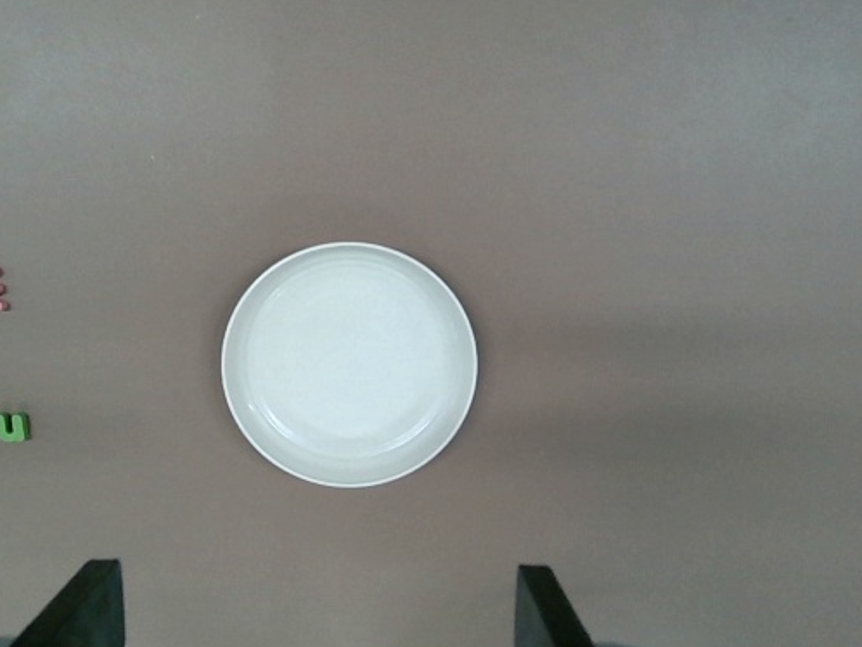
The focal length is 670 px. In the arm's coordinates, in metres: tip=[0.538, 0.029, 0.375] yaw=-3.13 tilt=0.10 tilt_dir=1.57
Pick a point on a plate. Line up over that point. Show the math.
Plate: at (348, 343)
Going straight down, the gripper lands at: (351, 312)
Error right in the picture ≈ -0.002 m
Error up in the picture ≈ -0.025 m
Picture right, in the arm's axes = (cos(yaw), sin(yaw)) = (cos(-3.13), sin(-3.13)) = (-1.000, -0.012)
Picture up, in the arm's axes = (-sin(yaw), cos(yaw)) = (0.012, -1.000)
Move = error right * picture right + error up * picture up = -0.002 * (-1.000, -0.012) + (-0.025) * (0.012, -1.000) = (0.002, 0.025) m
Goal = tip + move = (0.538, 0.029) + (0.002, 0.025) = (0.540, 0.054) m
Distance to move = sqrt(0.002^2 + 0.025^2) = 0.025 m
Lined up before the move (within 0.02 m)? 0.025 >= 0.02, so no
